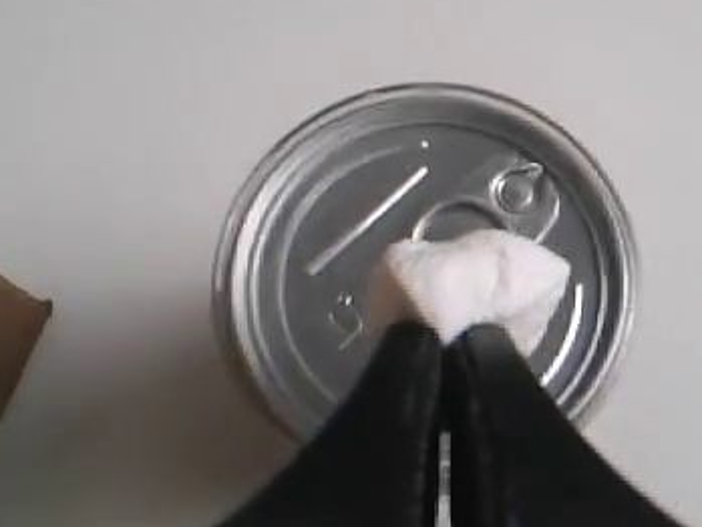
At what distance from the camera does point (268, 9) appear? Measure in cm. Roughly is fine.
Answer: 32
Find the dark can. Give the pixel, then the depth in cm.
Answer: (324, 212), 17 centimeters
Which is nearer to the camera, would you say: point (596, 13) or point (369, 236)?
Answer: point (369, 236)
